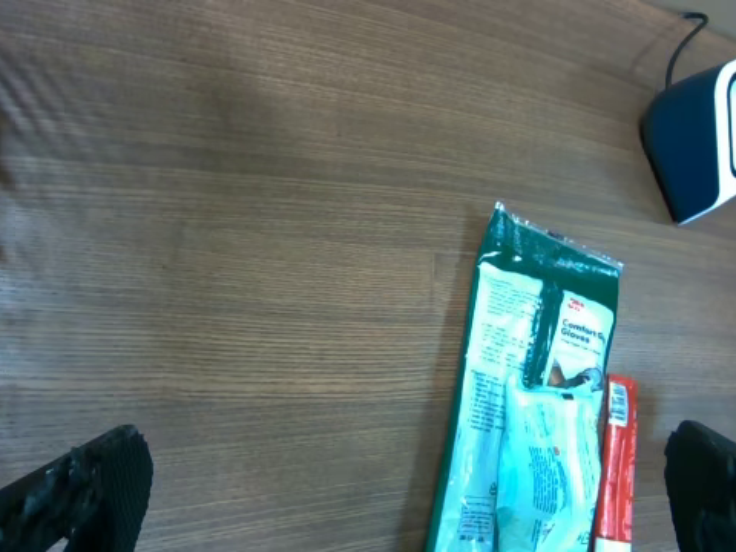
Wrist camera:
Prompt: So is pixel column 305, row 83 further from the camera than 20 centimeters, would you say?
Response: Yes.

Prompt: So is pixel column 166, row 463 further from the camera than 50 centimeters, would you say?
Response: No.

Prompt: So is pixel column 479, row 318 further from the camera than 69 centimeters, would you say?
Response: No.

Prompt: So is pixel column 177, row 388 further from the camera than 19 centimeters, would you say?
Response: Yes.

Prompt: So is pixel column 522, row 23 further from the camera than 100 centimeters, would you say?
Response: No.

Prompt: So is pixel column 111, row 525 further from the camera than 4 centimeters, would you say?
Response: Yes.

